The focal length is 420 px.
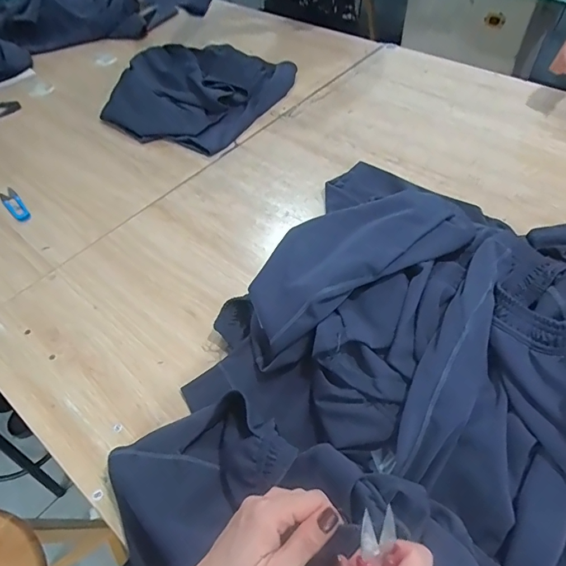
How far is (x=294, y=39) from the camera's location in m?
1.066

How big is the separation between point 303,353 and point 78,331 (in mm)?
335

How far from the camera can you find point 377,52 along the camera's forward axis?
42.74 inches

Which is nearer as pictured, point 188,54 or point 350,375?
point 350,375

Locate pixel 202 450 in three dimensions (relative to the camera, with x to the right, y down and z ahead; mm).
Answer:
(-87, 180, 454)

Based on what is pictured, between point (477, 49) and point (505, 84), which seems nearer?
point (505, 84)

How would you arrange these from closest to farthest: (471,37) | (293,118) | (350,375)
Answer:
(350,375), (293,118), (471,37)

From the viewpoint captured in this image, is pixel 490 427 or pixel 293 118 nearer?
pixel 490 427

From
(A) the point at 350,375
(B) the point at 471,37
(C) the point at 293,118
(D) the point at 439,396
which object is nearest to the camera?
(D) the point at 439,396

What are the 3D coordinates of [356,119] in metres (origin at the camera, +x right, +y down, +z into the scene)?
(0.159, -0.352, 0.912)

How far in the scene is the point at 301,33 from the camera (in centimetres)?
106.1

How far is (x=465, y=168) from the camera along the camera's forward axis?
790mm

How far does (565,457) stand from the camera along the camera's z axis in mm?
380

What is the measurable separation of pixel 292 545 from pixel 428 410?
0.663 feet

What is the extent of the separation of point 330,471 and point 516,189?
0.608 meters

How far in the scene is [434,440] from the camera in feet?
1.370

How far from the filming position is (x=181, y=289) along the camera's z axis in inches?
25.29

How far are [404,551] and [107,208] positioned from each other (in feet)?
2.414

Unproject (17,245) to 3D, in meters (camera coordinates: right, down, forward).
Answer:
(-0.457, -0.065, 0.726)

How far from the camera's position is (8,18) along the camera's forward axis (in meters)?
1.169

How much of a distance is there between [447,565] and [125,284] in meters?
0.542

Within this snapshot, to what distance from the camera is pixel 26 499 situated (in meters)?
1.138

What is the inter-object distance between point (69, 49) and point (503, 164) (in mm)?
1140
